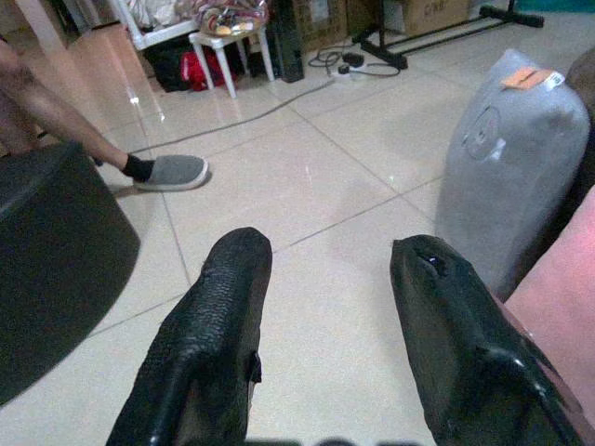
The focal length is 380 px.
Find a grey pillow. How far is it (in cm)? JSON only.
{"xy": [517, 163], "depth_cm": 49.3}
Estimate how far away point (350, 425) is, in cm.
61.6
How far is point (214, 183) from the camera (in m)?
1.192
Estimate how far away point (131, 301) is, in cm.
89.6
